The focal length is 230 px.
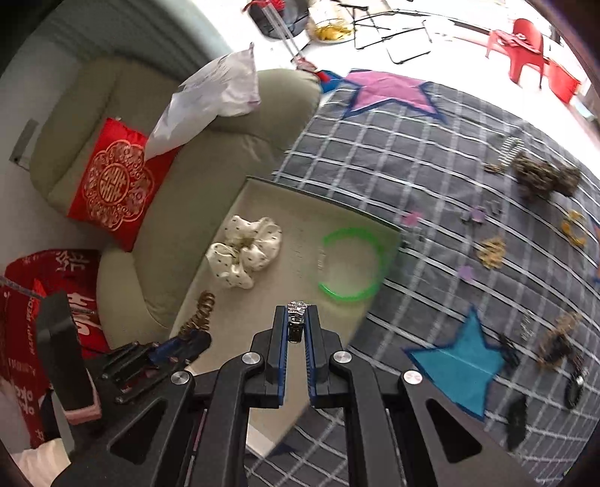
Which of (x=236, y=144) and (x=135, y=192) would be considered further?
(x=135, y=192)

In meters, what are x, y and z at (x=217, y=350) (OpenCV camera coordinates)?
(-0.103, 0.128, 0.280)

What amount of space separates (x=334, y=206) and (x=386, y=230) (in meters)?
0.062

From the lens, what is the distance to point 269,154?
48.9cm

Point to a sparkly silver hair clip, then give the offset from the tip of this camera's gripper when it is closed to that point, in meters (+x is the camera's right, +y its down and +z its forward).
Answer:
(296, 318), offset (0.000, -0.003, -0.011)

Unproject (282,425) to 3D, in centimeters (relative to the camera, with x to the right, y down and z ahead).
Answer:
(-1.3, 20.3, 22.2)

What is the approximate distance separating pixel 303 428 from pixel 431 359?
0.161m

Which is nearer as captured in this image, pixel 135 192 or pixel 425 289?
pixel 425 289

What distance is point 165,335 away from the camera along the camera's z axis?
0.516m

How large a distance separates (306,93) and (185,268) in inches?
20.13

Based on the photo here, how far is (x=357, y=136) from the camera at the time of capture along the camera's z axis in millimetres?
284

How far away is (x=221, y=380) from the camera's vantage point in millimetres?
63

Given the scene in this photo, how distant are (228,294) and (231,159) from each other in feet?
1.139

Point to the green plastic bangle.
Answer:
(352, 264)

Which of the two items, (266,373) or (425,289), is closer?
(266,373)

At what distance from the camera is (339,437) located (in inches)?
7.68

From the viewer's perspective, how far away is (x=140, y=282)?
56.3cm

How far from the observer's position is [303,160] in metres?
0.305

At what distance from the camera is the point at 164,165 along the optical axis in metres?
0.626
